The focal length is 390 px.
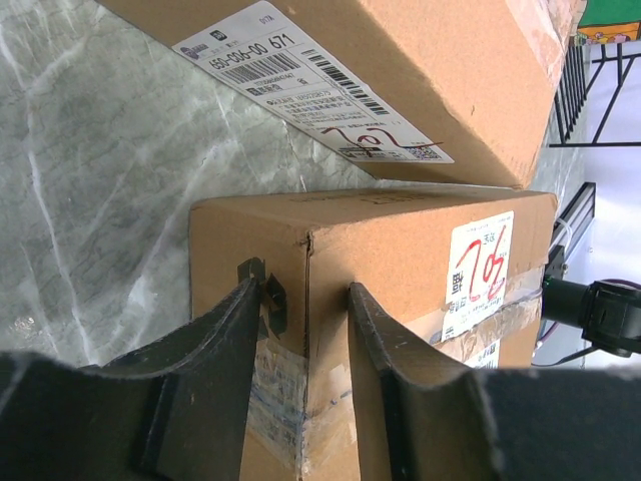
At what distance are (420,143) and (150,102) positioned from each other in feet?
0.425

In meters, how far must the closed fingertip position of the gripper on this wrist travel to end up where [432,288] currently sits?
0.072

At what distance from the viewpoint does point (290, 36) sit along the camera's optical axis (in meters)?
0.136

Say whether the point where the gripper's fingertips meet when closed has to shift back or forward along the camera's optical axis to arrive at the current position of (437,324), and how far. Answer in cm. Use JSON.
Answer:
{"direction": "forward", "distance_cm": 4.9}

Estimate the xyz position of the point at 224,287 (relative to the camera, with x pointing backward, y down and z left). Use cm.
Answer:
(-17.3, 1.9, 4.2)

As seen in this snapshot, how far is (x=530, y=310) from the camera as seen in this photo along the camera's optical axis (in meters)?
0.297

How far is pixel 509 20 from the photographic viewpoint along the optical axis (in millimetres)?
173

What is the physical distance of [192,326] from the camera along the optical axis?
97 millimetres

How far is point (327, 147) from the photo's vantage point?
25.2 cm

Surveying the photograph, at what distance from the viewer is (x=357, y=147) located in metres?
0.235

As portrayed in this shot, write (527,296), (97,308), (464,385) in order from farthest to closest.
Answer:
(527,296)
(97,308)
(464,385)

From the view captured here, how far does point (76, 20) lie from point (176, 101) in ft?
0.153

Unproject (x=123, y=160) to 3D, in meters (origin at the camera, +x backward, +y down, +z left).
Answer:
(-0.171, -0.036, 0.086)

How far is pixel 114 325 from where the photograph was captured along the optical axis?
0.592 ft

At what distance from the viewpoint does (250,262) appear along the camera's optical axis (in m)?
0.155

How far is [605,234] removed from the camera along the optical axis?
0.772m

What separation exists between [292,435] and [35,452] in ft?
0.401

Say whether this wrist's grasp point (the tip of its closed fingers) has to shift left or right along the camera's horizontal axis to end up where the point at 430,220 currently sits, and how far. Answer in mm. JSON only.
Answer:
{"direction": "right", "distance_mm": 56}

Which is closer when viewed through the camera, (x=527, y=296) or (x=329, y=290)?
(x=329, y=290)

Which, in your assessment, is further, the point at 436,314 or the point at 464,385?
the point at 436,314

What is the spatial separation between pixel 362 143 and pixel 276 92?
0.060 meters

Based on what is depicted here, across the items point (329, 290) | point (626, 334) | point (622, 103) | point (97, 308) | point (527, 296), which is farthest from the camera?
point (622, 103)

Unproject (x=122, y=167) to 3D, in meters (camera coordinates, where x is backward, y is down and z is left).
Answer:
(-0.171, -0.033, 0.086)

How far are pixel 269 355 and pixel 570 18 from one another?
243 mm

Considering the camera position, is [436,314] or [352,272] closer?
[352,272]

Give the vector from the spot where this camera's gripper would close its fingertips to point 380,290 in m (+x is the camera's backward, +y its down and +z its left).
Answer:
(-0.011, 0.002, -0.031)
